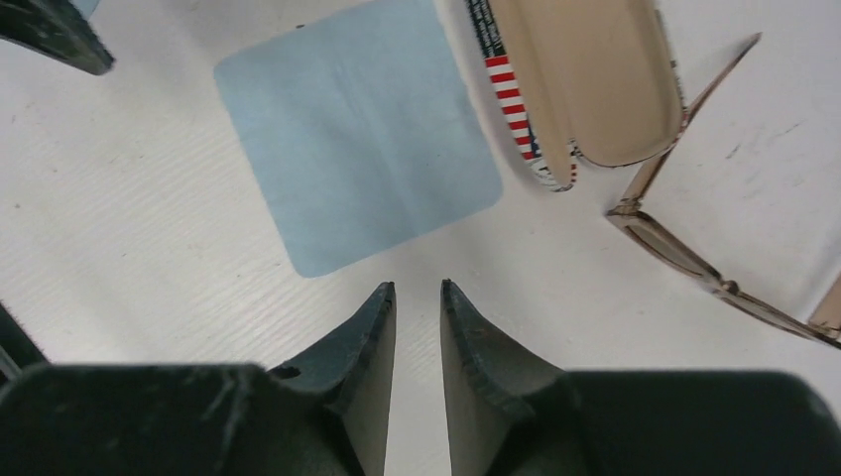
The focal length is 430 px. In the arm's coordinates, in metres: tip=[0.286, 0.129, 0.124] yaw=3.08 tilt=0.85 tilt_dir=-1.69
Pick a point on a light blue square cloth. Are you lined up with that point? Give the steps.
Light blue square cloth: at (357, 129)
Where the gripper would land if lowered straight down: (408, 264)
Error right in the image ≈ -0.030 m
Error up in the image ≈ 0.080 m
Image right, in the arm's axes = (cos(yaw), sin(yaw)) = (cos(3.08), sin(3.08)) = (-0.998, 0.062)
Image up, in the arm's axes = (-sin(yaw), cos(yaw)) = (-0.062, -0.998)
Move = error right × image right + error up × image up = -0.030 × (-0.998, 0.062) + 0.080 × (-0.062, -0.998) = (0.025, -0.082) m
Target = tip + move = (0.286, 0.129) + (0.025, -0.082) = (0.311, 0.047) m
Distance to move = √(0.025² + (-0.082)²) = 0.086 m
Lined up (within 0.02 m)? 0.086 ≥ 0.02, so no
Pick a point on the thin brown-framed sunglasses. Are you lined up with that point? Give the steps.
Thin brown-framed sunglasses: at (674, 253)
Where the gripper would land if lowered straight down: (408, 264)
Error right in the image ≈ 0.147 m
Error up in the image ≈ 0.008 m
Image right, in the arm's axes = (cos(yaw), sin(yaw)) = (cos(3.08), sin(3.08)) = (-0.998, 0.062)
Image up, in the arm's axes = (-sin(yaw), cos(yaw)) = (-0.062, -0.998)
Move = error right × image right + error up × image up = 0.147 × (-0.998, 0.062) + 0.008 × (-0.062, -0.998) = (-0.147, 0.001) m
Target = tip + move = (0.286, 0.129) + (-0.147, 0.001) = (0.139, 0.130) m
Distance to move = √((-0.147)² + 0.001²) = 0.147 m
Lined up (within 0.02 m)? 0.147 ≥ 0.02, so no
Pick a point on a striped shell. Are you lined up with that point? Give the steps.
Striped shell: at (595, 79)
Where the gripper would land if lowered straight down: (408, 264)
Error right in the image ≈ 0.108 m
Error up in the image ≈ 0.107 m
Image right, in the arm's axes = (cos(yaw), sin(yaw)) = (cos(3.08), sin(3.08)) = (-0.998, 0.062)
Image up, in the arm's axes = (-sin(yaw), cos(yaw)) = (-0.062, -0.998)
Move = error right × image right + error up × image up = 0.108 × (-0.998, 0.062) + 0.107 × (-0.062, -0.998) = (-0.114, -0.100) m
Target = tip + move = (0.286, 0.129) + (-0.114, -0.100) = (0.172, 0.029) m
Distance to move = √((-0.114)² + (-0.100)²) = 0.152 m
Lined up (within 0.02 m)? 0.152 ≥ 0.02, so no
